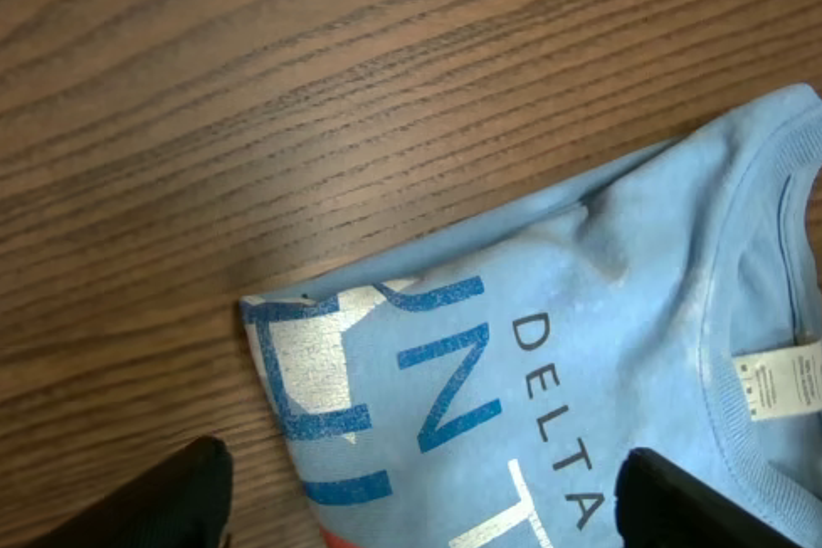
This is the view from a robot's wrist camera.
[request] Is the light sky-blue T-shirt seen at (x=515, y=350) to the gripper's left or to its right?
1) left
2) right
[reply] 2)
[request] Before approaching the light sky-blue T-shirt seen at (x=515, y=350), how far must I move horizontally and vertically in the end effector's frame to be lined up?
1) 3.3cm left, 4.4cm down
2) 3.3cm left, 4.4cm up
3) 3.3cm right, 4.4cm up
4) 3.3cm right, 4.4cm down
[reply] 4)
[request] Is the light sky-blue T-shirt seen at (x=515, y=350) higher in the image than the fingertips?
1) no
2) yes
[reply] 2)
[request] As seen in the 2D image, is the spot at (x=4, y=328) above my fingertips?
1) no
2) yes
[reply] 2)
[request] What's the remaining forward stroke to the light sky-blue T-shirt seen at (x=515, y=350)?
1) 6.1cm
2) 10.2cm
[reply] 2)
